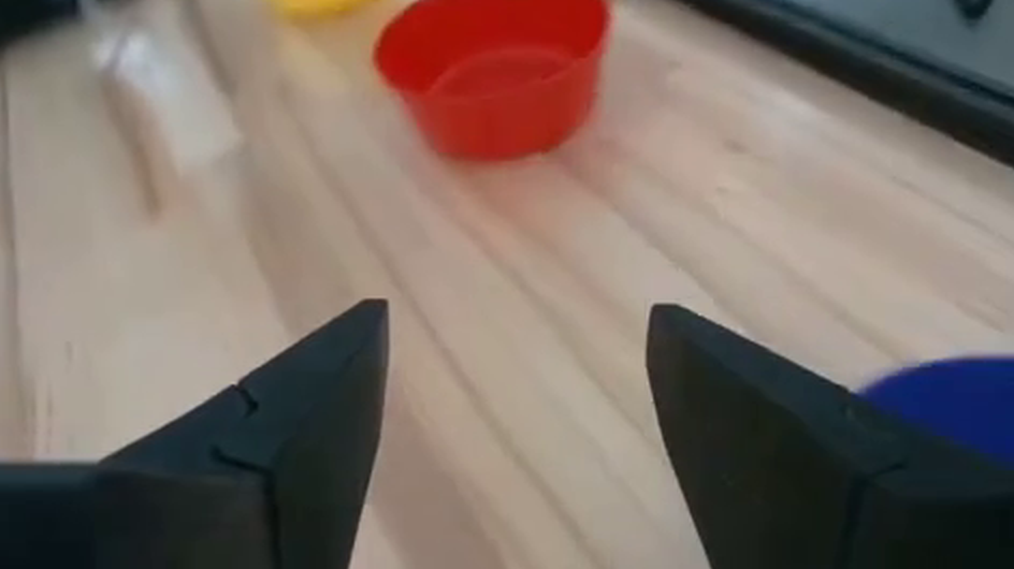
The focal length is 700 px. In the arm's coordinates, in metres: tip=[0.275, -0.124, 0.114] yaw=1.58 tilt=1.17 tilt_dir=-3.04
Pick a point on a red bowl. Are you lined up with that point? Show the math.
Red bowl: pixel (488, 52)
Where the gripper would land if lowered vertically: below the picture
Gap right in the picture: about -0.024 m
Gap up in the picture: about 0.276 m
Picture right, in the arm's axes = (cos(yaw), sin(yaw)) = (cos(1.58), sin(1.58)) = (-0.009, 1.000)
Picture up, in the arm's axes = (-sin(yaw), cos(yaw)) = (-1.000, -0.009)
Move = gap right * picture right + gap up * picture up = -0.024 * (-0.009, 1.000) + 0.276 * (-1.000, -0.009) = (-0.276, -0.026) m
Goal = tip + move = (0.275, -0.124) + (-0.276, -0.026) = (-0.001, -0.150) m
Length of the move = sqrt((-0.276)^2 + (-0.026)^2) = 0.277 m
Lined up (within 0.02 m)? 0.277 >= 0.02, so no
